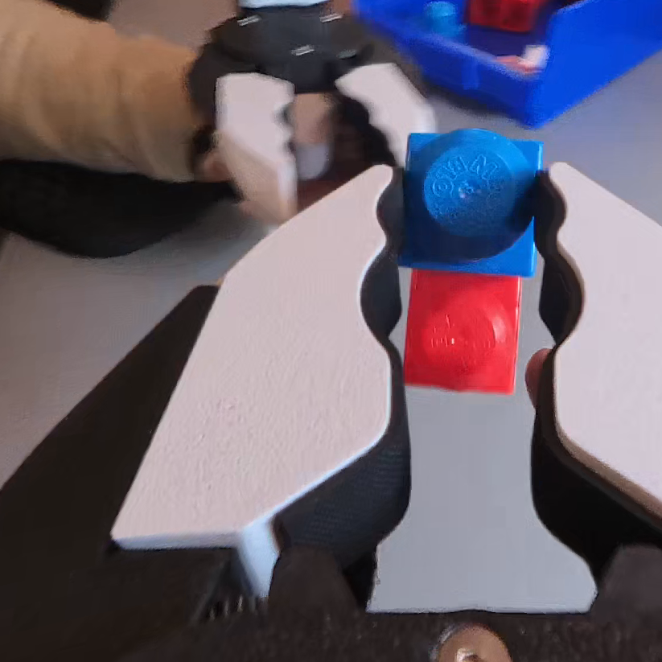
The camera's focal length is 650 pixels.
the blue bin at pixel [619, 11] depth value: 44.2 centimetres
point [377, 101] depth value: 26.9 centimetres
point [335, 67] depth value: 29.1 centimetres
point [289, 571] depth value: 6.6 centimetres
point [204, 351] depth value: 9.0 centimetres
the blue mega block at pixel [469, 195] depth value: 12.4 centimetres
